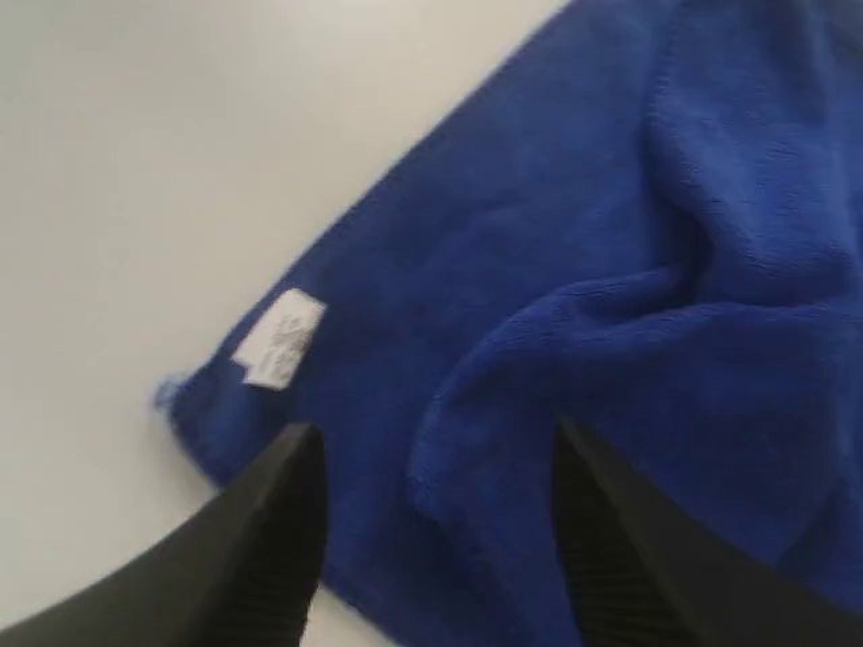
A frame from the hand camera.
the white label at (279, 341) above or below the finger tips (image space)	above
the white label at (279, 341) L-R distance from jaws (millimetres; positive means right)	-47
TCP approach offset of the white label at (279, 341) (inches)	3
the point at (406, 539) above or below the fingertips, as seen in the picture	below
